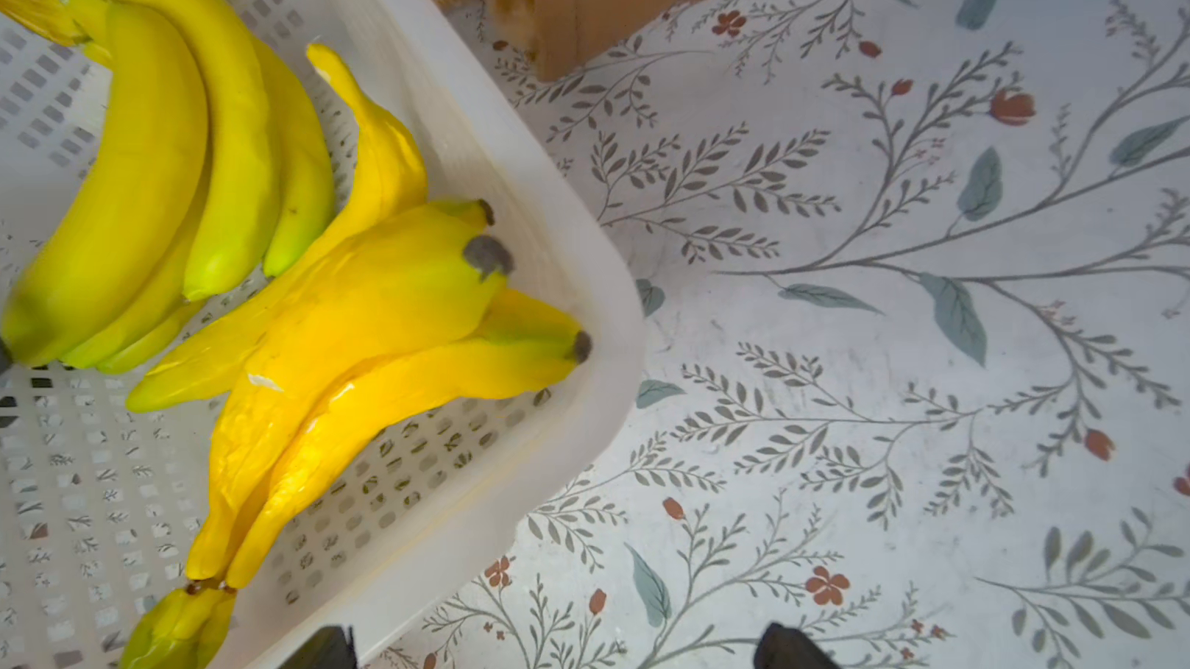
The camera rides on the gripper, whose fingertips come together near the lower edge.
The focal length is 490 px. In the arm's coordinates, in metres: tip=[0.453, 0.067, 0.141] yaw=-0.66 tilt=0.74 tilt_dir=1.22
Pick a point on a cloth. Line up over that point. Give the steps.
Cloth: pixel (931, 406)
Where the gripper would land: (640, 575)
Gap right in the image ~ 0.116 m
Gap up in the image ~ 0.064 m
Image right, in the arm's axes = (cos(yaw), sin(yaw)) = (cos(-0.66), sin(-0.66)) = (0.790, -0.613)
Image up, in the arm's axes = (-sin(yaw), cos(yaw)) = (0.613, 0.790)
Move = gap right * image right + gap up * image up = 0.116 * (0.790, -0.613) + 0.064 * (0.613, 0.790) = (0.131, -0.021) m
New position = tip + move = (0.453, 0.067) + (0.131, -0.021) = (0.584, 0.046) m
Length of the move = sqrt(0.131**2 + (-0.021)**2) = 0.133 m
Already lined up (within 0.02 m)? 0.133 >= 0.02, so no
